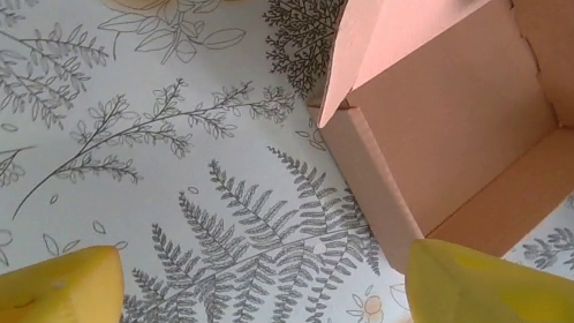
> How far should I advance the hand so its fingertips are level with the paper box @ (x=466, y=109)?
~16.2 centimetres.
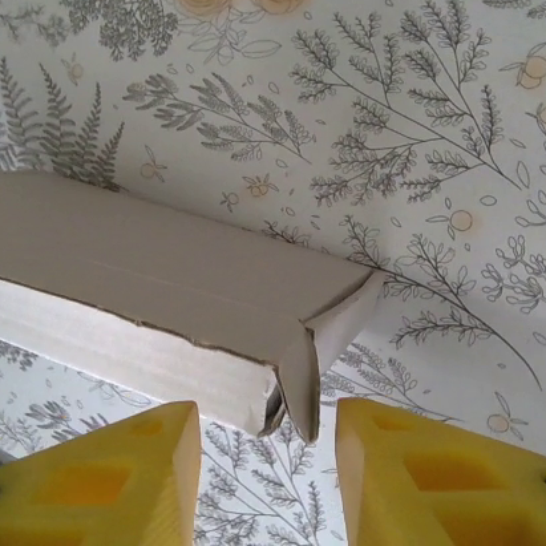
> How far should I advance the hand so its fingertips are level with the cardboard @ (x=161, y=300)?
~4.5 centimetres.
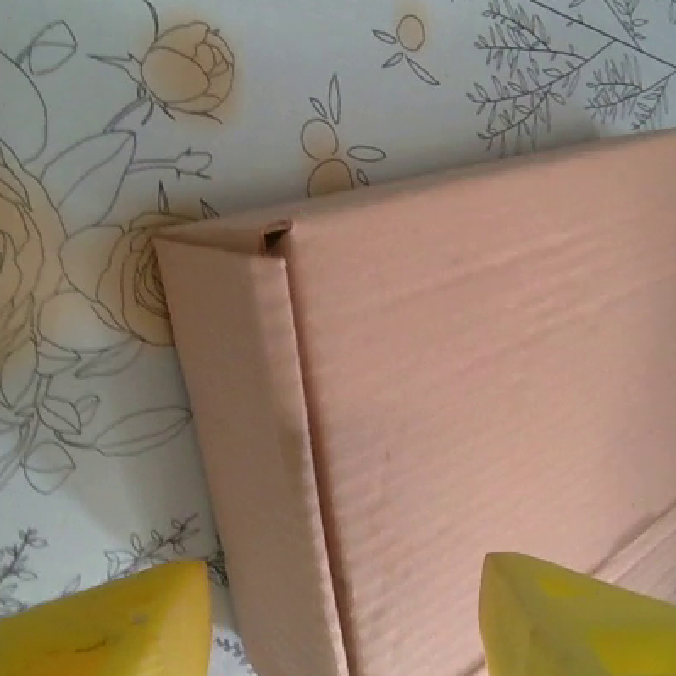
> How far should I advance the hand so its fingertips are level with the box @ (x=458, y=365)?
~3.6 centimetres.
